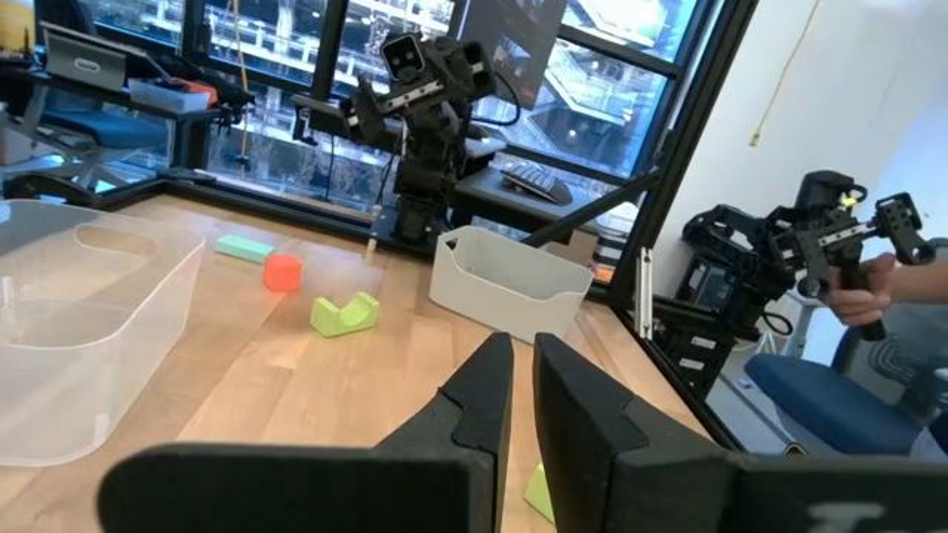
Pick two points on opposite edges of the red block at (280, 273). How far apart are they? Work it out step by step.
Real span: about 3.9 cm
Edges: (264, 273), (301, 273)
Apparent span = 301 - 264 = 37 px
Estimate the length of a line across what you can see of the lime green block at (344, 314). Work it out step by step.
Real span: about 6.8 cm
Edges: (312, 319), (378, 309)
Apparent span = sqrt((378 - 312)^2 + (319 - 309)^2) = 67 px
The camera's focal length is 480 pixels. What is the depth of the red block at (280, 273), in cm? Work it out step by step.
Depth = focal length * real span / apparent span = 480 * 3.9 / 37 = 50.6 cm
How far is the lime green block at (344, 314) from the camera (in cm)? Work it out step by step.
Depth = focal length * real span / apparent span = 480 * 6.8 / 67 = 48.7 cm
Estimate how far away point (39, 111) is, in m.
2.359
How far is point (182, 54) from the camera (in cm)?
310.2
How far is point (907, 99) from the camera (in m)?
2.886
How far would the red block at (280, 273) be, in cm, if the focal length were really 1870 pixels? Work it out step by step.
Depth = focal length * real span / apparent span = 1870 * 3.9 / 37 = 197.1 cm
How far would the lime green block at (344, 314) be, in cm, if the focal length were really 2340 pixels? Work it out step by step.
Depth = focal length * real span / apparent span = 2340 * 6.8 / 67 = 237.5 cm
